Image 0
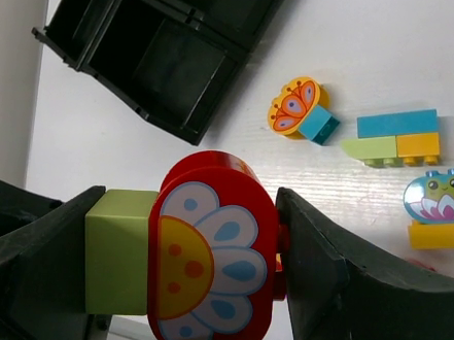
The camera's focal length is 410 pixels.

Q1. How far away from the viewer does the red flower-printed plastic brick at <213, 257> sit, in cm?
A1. 12.2cm

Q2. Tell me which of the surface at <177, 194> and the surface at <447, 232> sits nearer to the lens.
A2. the surface at <177, 194>

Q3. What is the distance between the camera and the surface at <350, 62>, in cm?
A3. 40.7cm

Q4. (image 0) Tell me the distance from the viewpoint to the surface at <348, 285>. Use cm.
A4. 7.8cm

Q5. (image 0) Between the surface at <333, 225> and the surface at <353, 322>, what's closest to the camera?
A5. the surface at <353, 322>

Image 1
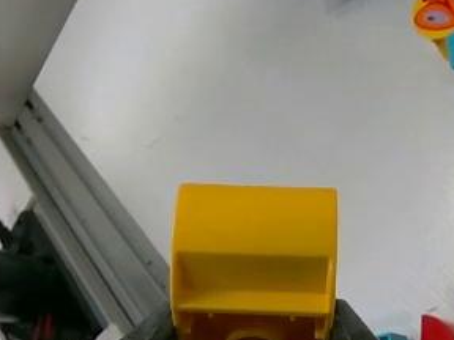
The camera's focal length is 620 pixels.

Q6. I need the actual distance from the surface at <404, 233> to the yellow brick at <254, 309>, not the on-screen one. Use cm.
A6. 23.2cm

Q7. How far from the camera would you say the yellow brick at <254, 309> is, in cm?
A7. 12.4cm

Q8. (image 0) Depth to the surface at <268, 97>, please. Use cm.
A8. 44.9cm

